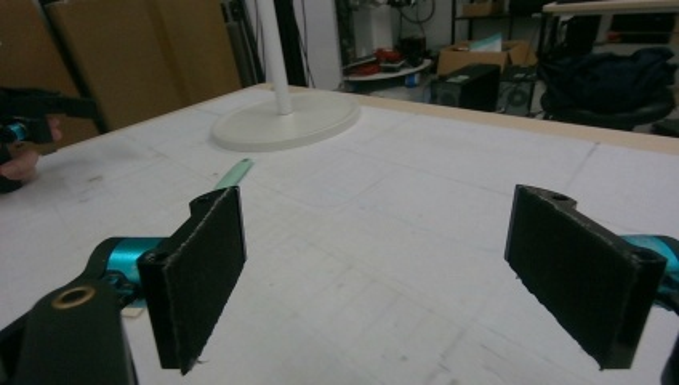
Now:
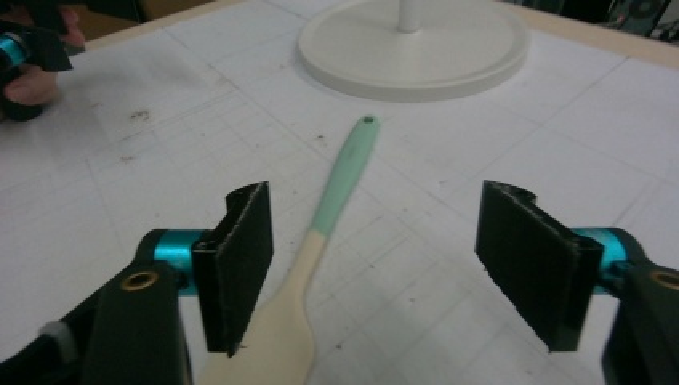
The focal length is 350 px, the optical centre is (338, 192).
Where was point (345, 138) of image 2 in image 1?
[230, 172]
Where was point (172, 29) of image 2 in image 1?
[126, 132]
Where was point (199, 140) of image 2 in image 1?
[135, 185]
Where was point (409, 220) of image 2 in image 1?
[256, 202]
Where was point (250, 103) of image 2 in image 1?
[174, 163]
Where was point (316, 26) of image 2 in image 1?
[226, 118]
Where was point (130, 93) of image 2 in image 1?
[90, 169]
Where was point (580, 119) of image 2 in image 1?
[373, 145]
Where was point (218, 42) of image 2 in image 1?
[159, 135]
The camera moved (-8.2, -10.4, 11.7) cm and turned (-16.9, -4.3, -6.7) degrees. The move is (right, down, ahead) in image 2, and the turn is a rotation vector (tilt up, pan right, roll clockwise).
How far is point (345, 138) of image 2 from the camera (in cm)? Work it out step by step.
Match in image 1: (230, 172)
Lens distortion: small
Without the rotation = (230, 172) rotated by (16.9, 4.3, 6.7) degrees = (261, 53)
Disparity in y = 53 - 138 = -85 px
Pixels from centre = 53 - 192 = -139 px
Depth = (focal length × move down - pixels from centre × move ahead) / disparity = (350 × (-10.4) - (-139) × 11.7) / (-85) = (-3640 - (-1626.3)) / (-85) = -2013.7 / (-85) = 23.7 cm
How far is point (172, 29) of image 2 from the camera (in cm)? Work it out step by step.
Match in image 1: (126, 132)
Lens distortion: small
Without the rotation = (126, 132) rotated by (16.9, 4.3, 6.7) degrees = (155, -4)
Disparity in y = -4 - 29 = -33 px
Pixels from centre = -4 - 192 = -196 px
Depth = (focal length × move down - pixels from centre × move ahead) / disparity = (350 × (-10.4) - (-196) × 11.7) / (-33) = (-3640 - (-2293.2)) / (-33) = -1346.8 / (-33) = 40.8 cm
